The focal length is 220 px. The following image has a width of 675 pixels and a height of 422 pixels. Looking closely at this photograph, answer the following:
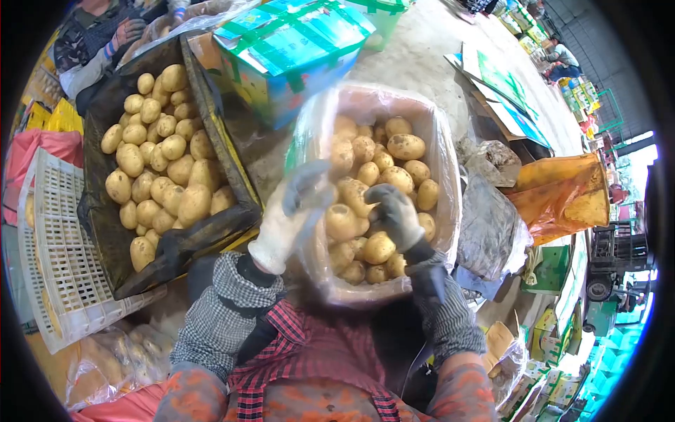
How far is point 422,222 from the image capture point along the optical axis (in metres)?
0.53

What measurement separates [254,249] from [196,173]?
0.27 meters

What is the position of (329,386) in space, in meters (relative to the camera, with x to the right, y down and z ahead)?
(-0.004, 0.253, 0.243)

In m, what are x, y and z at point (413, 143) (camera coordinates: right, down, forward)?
(0.233, -0.201, 0.567)

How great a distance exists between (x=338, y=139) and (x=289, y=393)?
0.51m

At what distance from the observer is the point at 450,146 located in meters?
0.50

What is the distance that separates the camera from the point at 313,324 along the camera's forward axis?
1.765 feet

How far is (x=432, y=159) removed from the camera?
0.54 m

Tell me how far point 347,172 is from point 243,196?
290 millimetres

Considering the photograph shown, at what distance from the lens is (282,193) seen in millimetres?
251

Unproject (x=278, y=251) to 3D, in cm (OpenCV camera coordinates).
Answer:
(-6.1, 4.3, 23.9)

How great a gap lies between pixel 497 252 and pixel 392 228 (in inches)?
20.66

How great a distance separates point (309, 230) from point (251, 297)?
0.12 meters

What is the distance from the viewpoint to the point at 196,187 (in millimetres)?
343

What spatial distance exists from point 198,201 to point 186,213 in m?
0.03

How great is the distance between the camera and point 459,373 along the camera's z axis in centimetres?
19.9

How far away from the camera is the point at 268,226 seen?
244mm

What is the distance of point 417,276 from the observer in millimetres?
331
